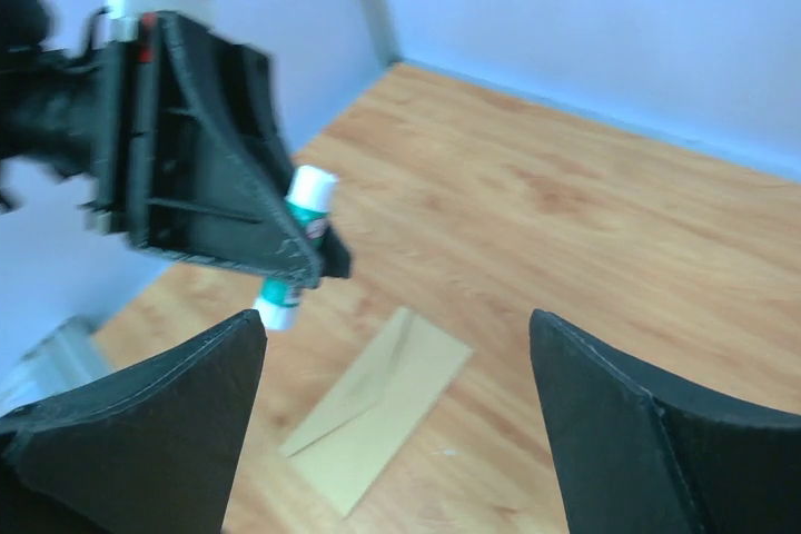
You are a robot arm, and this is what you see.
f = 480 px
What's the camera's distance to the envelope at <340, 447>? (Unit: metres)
about 0.511 m
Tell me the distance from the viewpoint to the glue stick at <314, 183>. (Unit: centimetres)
about 19.5 cm
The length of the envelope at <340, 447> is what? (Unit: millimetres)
about 218 mm
